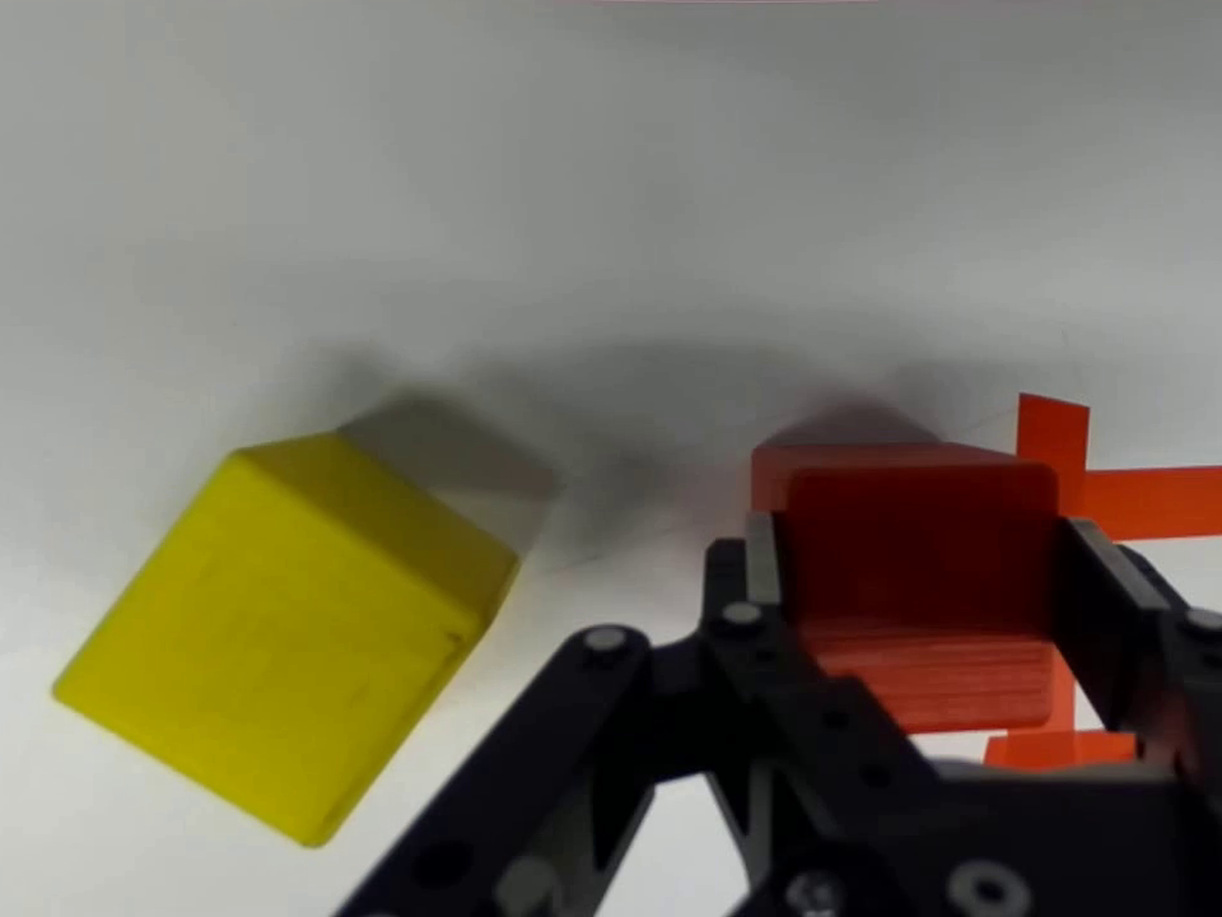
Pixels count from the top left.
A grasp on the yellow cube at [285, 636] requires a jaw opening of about 4.8 centimetres.
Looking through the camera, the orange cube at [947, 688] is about 15.9 centimetres away.
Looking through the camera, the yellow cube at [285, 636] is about 14.0 centimetres away.
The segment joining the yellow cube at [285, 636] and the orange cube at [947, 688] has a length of 11.3 centimetres.
